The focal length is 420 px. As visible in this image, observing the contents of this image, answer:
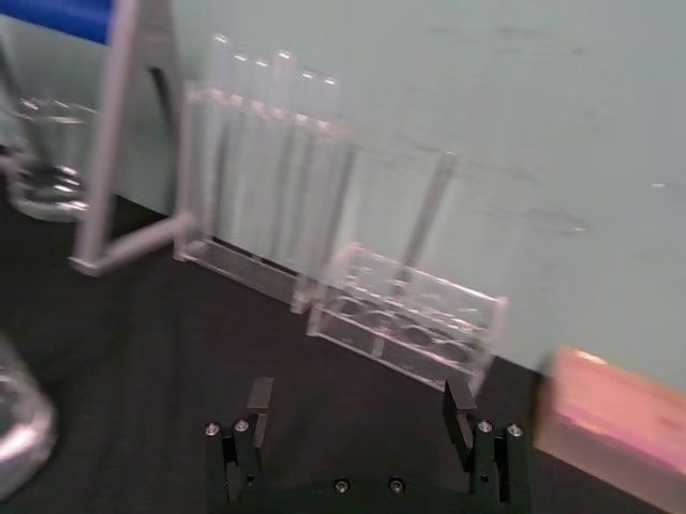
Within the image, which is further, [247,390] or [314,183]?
[314,183]

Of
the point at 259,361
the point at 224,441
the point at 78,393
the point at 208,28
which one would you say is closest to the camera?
the point at 224,441

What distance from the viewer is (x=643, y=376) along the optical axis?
1.256 ft

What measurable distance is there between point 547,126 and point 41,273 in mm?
469

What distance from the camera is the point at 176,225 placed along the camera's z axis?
500 millimetres

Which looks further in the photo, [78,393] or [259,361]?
[259,361]

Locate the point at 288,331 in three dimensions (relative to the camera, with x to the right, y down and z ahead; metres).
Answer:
(-0.048, 0.070, 0.396)

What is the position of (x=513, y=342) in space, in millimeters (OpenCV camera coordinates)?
(174, 85, 422)

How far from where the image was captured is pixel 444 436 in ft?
1.071

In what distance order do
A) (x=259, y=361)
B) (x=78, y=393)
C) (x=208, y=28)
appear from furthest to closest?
1. (x=208, y=28)
2. (x=259, y=361)
3. (x=78, y=393)

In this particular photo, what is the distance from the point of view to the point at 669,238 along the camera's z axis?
0.337 metres

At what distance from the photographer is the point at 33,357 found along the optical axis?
30.7 centimetres

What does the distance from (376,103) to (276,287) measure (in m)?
0.212

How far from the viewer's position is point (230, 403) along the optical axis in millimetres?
310

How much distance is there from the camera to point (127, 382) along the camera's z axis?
0.306 metres

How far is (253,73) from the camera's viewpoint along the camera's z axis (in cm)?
37.8

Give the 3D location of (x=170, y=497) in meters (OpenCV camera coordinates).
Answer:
(-0.098, 0.140, 0.243)

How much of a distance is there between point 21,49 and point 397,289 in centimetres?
58.9

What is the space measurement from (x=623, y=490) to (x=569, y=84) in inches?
12.35

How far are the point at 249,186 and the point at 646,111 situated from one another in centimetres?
37.5

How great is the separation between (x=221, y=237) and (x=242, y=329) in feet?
0.569

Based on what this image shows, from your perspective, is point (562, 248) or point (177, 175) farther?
point (177, 175)

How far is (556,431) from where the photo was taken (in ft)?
1.049
